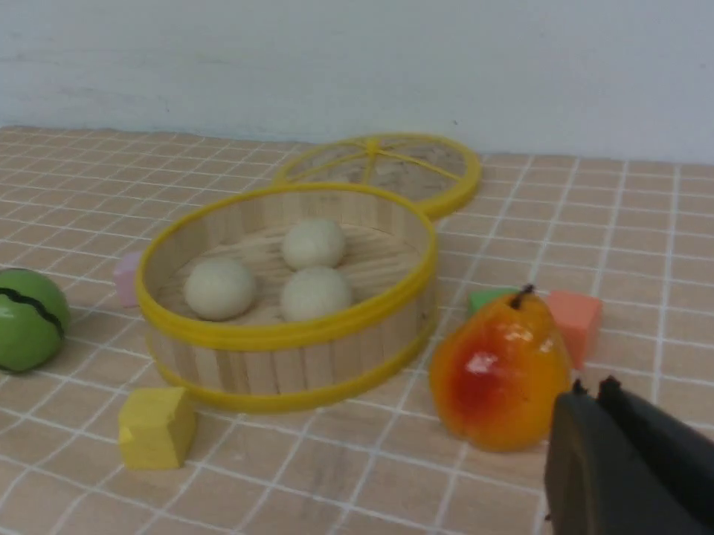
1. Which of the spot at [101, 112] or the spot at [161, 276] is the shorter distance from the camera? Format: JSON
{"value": "spot at [161, 276]"}
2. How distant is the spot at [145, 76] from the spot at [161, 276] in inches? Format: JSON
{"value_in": 20.5}
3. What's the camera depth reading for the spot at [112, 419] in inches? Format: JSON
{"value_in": 17.6}
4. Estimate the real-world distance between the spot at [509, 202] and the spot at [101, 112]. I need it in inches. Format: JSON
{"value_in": 25.5}
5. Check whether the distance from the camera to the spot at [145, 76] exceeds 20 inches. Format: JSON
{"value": true}
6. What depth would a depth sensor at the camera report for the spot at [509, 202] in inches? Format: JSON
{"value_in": 26.1}
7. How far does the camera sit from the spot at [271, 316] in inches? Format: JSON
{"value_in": 19.0}
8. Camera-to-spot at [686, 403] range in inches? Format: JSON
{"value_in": 16.1}
